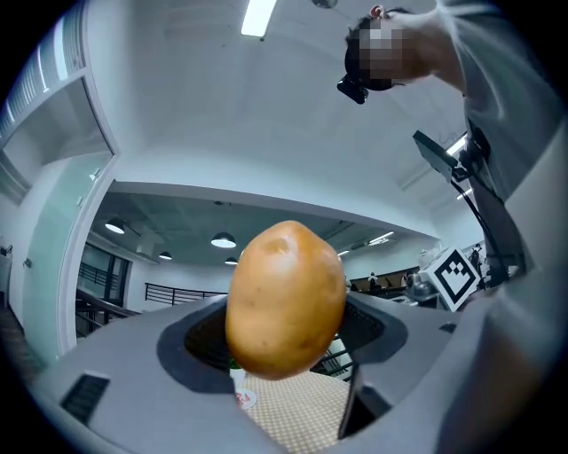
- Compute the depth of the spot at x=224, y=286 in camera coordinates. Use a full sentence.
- Seen from the camera, the spot at x=224, y=286 lies at a depth of 605cm.
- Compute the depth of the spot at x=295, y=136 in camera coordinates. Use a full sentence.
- Seen from the camera, the spot at x=295, y=136 lies at a depth of 208cm.
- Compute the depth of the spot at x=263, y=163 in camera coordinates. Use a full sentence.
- Seen from the camera, the spot at x=263, y=163 lies at a depth of 157cm.
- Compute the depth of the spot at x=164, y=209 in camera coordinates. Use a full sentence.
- Seen from the camera, the spot at x=164, y=209 lies at a depth of 358cm.
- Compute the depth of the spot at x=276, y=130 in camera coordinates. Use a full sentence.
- Seen from the camera, the spot at x=276, y=130 lies at a depth of 197cm.
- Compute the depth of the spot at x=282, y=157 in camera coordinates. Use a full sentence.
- Seen from the camera, the spot at x=282, y=157 lies at a depth of 174cm.
